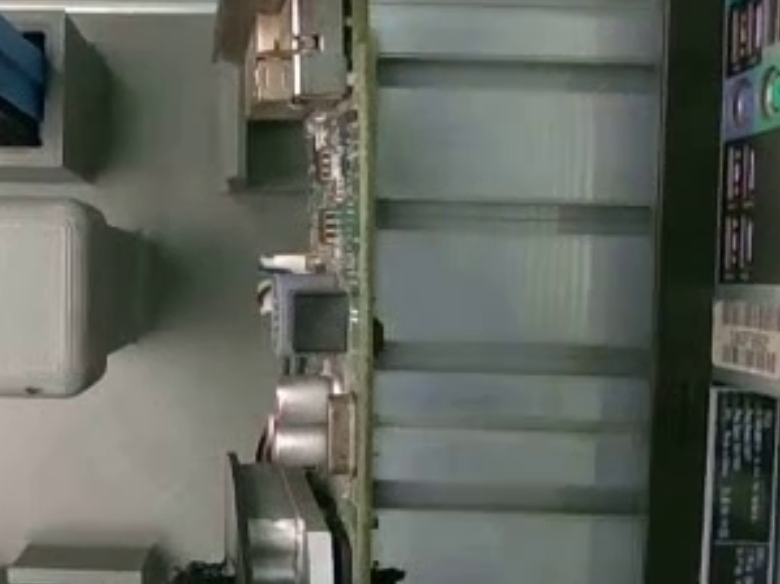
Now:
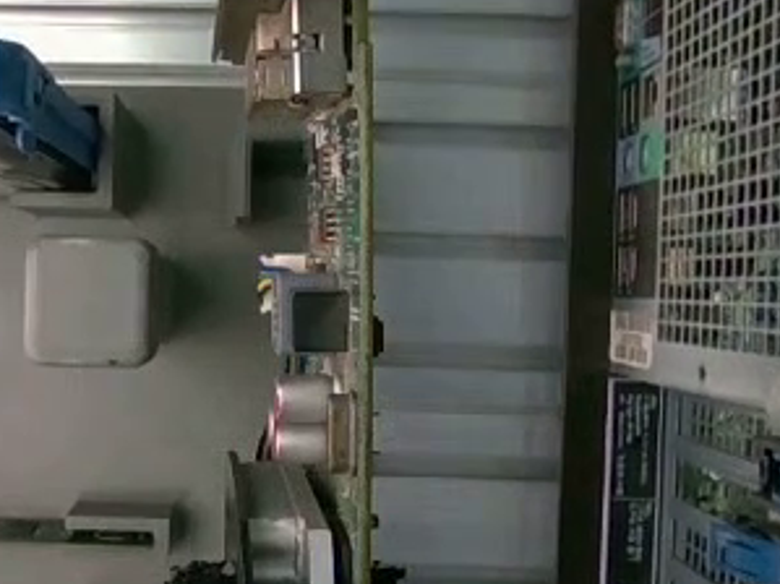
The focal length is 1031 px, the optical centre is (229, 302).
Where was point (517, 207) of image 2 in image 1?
[585, 167]
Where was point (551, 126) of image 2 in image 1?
[632, 63]
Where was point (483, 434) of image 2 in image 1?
[543, 456]
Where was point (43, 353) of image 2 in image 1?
out of view
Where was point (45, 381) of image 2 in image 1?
out of view
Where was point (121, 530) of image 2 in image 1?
out of view
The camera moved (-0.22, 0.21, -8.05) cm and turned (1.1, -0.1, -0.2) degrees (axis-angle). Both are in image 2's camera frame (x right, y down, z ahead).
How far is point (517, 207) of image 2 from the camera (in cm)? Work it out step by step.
In image 1: (585, 167)
Lens distortion: small
With the camera's turn undone = (585, 167) rotated by (-1.1, 0.1, 0.2) degrees = (587, 188)
Disparity in x = 587 − 517 = 70 px
Pixels from centre = 587 − 229 = 358 px
Depth = (focal length × move right − pixels from centre × move ahead) / disparity = (1031 × (-0.22) − 358 × (-8.05)) / 70 = (-226.82 − (-2881.9)) / 70 = 2655.08 / 70 = 37.9 cm
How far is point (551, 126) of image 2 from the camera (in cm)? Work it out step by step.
In image 1: (632, 63)
Lens distortion: small
With the camera's turn undone = (632, 63) rotated by (-1.1, 0.1, 0.2) degrees = (633, 85)
Disparity in x = 633 − 551 = 82 px
Pixels from centre = 633 − 229 = 404 px
Depth = (focal length × move right − pixels from centre × move ahead) / disparity = (1031 × (-0.22) − 404 × (-8.05)) / 82 = (-226.82 − (-3252.2)) / 82 = 3025.38 / 82 = 36.9 cm
